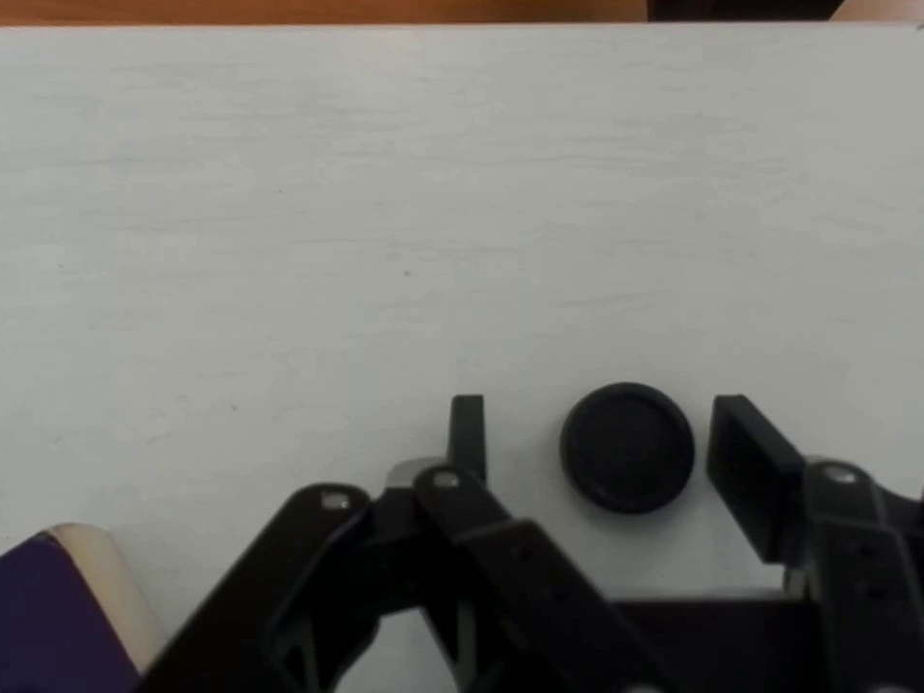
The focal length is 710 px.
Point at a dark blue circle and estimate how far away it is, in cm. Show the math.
Pixel: (628, 449)
Endpoints: (559, 448), (694, 448)
Apparent size = 694 - 559 = 135 px
True size: about 3.2 cm
Depth = focal length * true size / apparent size = 710 * 3.2 / 135 = 16.8 cm
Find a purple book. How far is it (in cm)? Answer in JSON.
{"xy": [0, 626], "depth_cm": 13.2}
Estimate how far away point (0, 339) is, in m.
0.171
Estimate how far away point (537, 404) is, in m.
0.175
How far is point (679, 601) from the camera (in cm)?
9.6
